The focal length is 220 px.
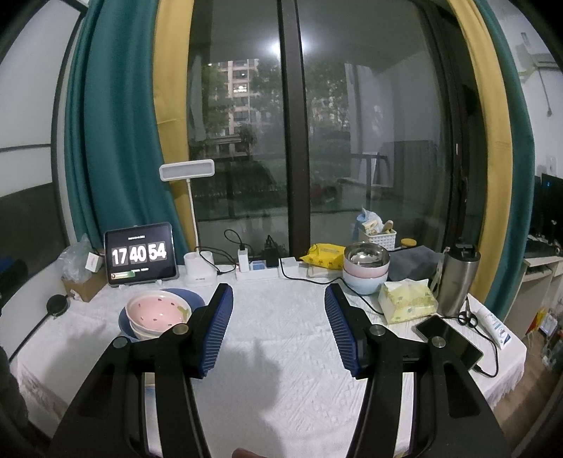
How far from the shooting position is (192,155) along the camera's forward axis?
0.697m

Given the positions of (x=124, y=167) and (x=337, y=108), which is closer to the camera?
(x=124, y=167)

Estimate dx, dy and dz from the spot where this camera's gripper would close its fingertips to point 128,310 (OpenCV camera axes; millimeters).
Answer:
(-248, 95, 150)

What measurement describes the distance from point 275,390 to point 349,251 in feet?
1.201

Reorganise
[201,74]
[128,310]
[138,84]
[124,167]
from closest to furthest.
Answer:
1. [128,310]
2. [138,84]
3. [124,167]
4. [201,74]

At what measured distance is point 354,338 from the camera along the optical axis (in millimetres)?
72

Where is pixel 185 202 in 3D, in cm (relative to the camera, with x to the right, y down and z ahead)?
(-27.8, -8.4, 60.7)

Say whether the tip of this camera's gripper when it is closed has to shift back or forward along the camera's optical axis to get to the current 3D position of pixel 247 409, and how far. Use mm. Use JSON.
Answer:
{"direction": "forward", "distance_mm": 107}

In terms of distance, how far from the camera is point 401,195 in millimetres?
830

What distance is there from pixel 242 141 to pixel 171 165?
0.956 ft

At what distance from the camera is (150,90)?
430 millimetres

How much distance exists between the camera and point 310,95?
0.641m

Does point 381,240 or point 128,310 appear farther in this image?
point 381,240

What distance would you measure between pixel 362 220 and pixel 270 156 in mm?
384

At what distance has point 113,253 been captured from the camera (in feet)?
1.760

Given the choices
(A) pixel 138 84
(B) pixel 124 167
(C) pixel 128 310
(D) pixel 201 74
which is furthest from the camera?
(D) pixel 201 74

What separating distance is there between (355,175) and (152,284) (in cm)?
79.5

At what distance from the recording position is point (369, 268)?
44.3 centimetres

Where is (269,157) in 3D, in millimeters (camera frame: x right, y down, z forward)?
(-33, -259, 740)

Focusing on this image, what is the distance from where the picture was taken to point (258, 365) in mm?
326

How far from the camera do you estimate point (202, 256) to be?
2.010ft

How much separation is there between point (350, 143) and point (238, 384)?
0.788m

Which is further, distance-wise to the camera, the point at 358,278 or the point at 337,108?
the point at 337,108

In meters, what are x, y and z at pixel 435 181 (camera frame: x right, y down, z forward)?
(0.771, -0.237, 0.840)

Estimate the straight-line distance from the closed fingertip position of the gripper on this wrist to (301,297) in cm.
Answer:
42.1

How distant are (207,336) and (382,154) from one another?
0.880 metres

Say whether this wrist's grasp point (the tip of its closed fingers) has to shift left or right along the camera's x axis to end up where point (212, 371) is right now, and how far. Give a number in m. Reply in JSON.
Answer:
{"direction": "left", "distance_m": 0.115}
